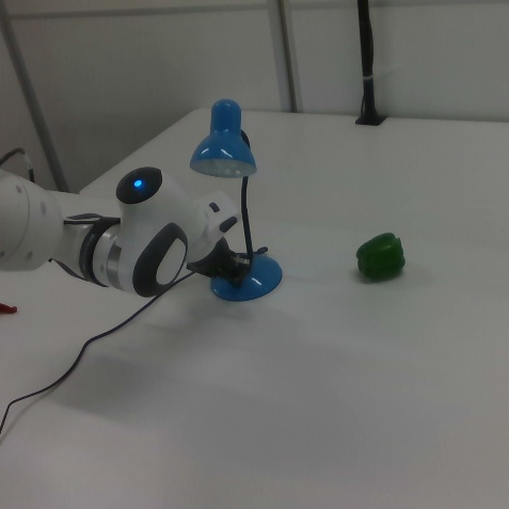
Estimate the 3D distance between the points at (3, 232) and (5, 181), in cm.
5.5
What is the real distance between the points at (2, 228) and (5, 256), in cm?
3.7
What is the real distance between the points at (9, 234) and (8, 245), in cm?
1.4
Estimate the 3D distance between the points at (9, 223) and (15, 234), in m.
0.01
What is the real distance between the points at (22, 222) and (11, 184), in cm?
4.3
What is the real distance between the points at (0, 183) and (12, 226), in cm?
4.7
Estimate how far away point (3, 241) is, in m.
0.67
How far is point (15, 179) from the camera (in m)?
0.70
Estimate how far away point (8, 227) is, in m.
0.67
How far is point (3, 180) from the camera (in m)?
0.68
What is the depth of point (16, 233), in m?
0.68
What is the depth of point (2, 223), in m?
0.66
